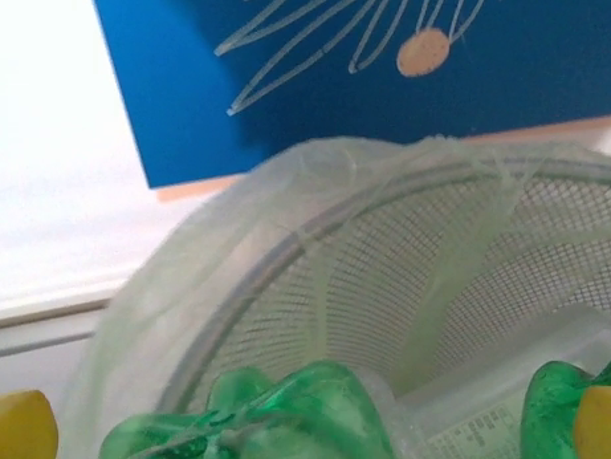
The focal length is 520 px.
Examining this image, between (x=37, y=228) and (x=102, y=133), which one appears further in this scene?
(x=37, y=228)

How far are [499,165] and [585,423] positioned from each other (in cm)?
11.1

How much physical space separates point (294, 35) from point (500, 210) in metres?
0.163

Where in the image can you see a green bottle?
[239, 455]

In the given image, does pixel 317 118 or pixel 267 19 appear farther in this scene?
pixel 317 118

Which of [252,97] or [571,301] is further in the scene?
[252,97]

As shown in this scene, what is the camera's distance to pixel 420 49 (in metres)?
0.327

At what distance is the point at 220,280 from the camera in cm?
15.3

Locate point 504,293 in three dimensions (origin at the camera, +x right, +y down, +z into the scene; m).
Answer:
(0.089, 0.029, 0.233)

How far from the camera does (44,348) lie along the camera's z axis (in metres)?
0.436

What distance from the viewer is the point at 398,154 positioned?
0.178 m

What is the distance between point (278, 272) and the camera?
17.3cm

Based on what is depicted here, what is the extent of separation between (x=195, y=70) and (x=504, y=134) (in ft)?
0.835

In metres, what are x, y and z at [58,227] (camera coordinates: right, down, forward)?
(-0.180, -0.002, 0.378)

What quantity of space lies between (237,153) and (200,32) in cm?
10.0

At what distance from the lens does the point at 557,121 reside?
1.384ft

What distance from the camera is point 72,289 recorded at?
44.4 centimetres

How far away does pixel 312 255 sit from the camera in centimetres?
18.2
